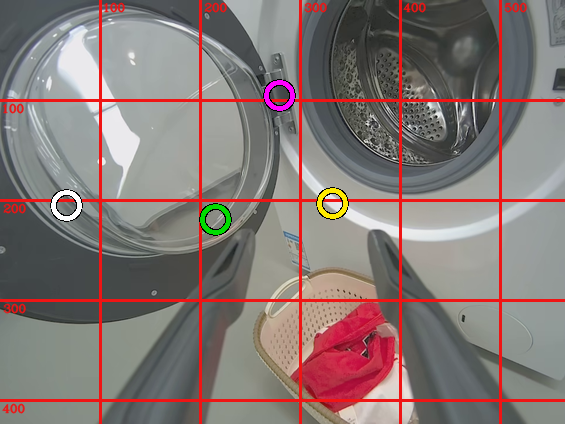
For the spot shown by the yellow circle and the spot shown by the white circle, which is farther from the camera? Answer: spot shown by the yellow circle
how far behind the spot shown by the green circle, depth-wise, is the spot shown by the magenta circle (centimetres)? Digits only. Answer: 8.1
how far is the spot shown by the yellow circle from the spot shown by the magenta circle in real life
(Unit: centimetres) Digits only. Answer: 22.7
